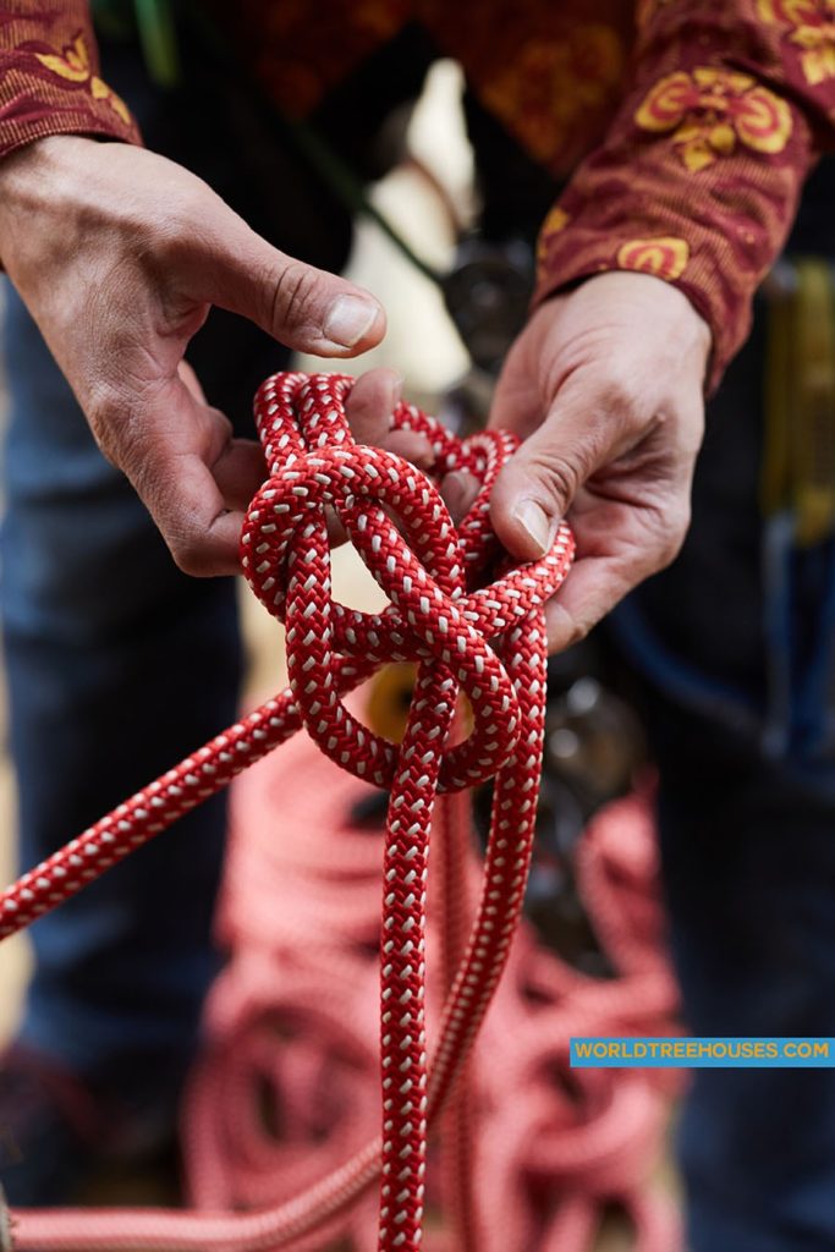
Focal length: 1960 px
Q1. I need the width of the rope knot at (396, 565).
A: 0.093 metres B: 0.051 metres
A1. A

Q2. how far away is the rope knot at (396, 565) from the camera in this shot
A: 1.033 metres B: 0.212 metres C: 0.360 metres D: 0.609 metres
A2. D

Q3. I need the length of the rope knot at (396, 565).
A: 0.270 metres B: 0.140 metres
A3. B

